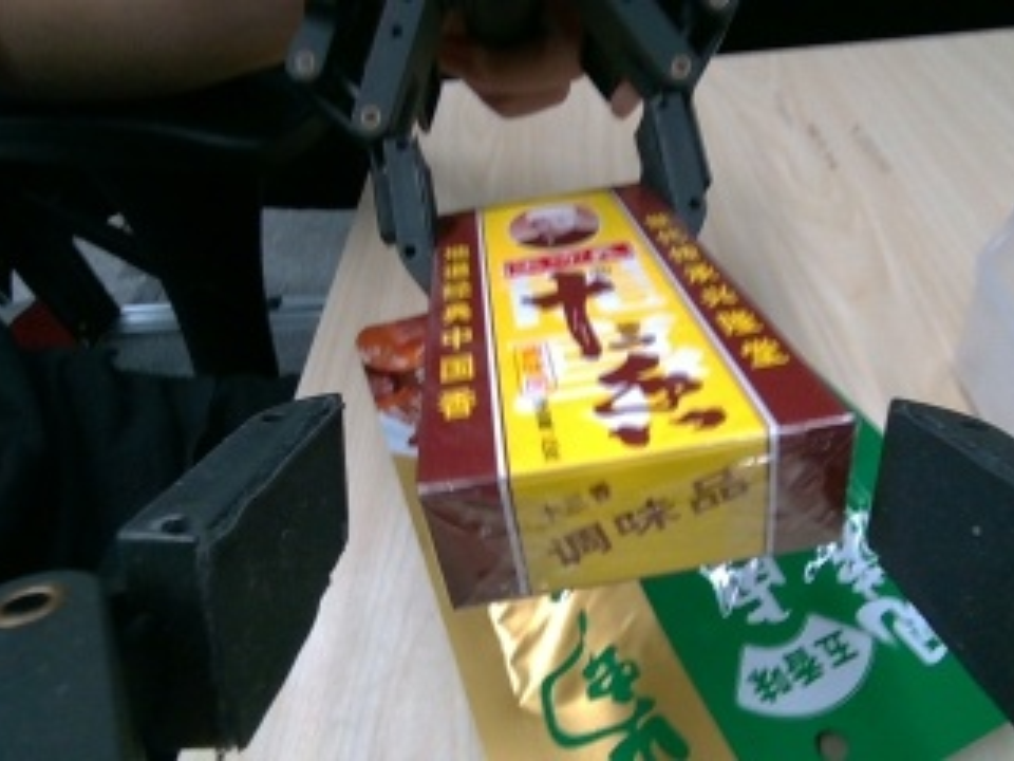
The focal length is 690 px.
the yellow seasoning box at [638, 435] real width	6.2 centimetres
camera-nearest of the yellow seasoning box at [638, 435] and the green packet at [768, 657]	the yellow seasoning box
